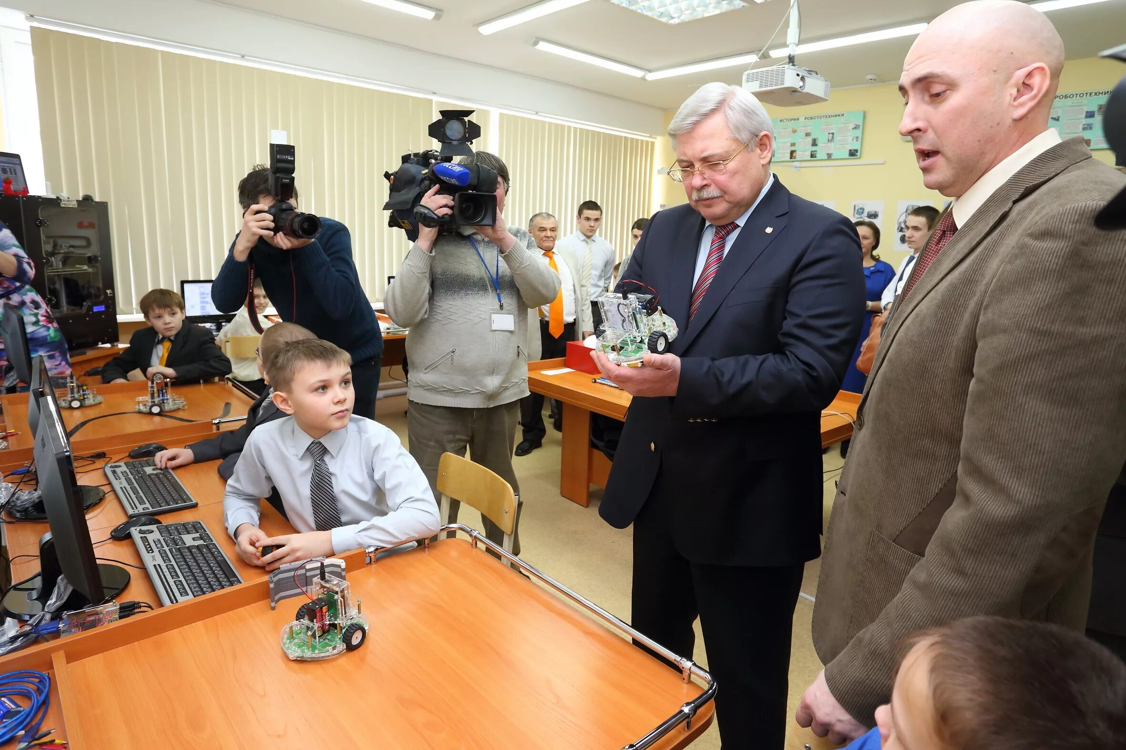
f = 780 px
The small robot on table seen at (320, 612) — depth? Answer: 127.7 cm.
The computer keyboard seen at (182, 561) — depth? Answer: 156.0 cm.
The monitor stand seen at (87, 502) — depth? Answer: 182.5 cm.
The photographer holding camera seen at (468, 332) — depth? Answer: 227.1 cm.
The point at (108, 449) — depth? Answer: 222.3 cm.
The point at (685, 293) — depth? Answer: 154.0 cm.
